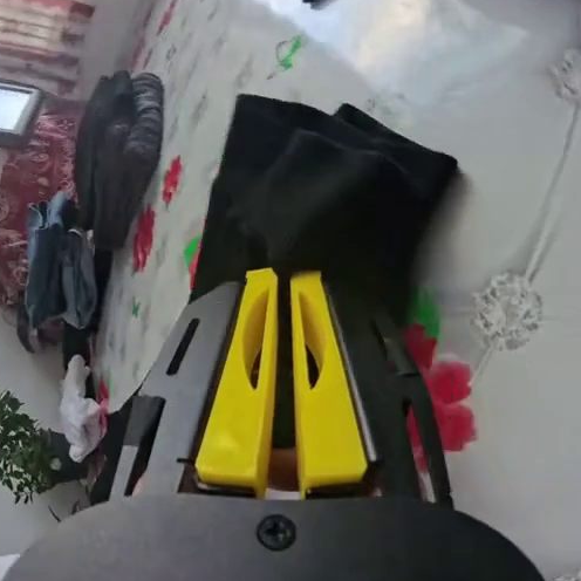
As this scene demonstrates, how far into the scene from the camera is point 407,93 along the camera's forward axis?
190 mm

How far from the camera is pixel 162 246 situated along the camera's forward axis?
0.55m

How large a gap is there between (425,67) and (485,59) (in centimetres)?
4.3

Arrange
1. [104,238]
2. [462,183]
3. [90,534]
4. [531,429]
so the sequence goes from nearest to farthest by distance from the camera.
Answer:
[90,534]
[531,429]
[462,183]
[104,238]

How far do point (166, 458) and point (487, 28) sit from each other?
0.839ft

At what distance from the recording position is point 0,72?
1.07m

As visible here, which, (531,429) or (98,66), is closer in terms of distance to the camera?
(531,429)

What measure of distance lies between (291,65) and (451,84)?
19.2cm

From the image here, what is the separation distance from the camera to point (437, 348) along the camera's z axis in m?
0.17

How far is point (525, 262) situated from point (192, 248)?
1.268 feet

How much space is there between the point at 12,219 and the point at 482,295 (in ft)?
5.91

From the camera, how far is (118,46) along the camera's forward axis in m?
1.32

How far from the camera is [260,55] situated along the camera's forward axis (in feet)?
1.11

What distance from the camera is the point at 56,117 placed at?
4.793 feet

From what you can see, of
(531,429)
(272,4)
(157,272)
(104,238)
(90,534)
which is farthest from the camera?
(104,238)

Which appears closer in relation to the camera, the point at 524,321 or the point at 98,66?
the point at 524,321

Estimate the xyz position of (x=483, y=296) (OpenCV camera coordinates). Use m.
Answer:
(0.099, 0.004, 0.154)

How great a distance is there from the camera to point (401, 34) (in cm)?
19.0

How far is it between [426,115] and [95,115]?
698 millimetres

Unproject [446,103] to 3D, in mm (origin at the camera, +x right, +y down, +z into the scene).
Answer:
(97, -111, 168)

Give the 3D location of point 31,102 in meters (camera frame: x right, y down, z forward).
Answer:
(-1.543, -1.126, 1.384)

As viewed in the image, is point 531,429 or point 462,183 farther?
point 462,183

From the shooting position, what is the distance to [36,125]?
137.8 cm
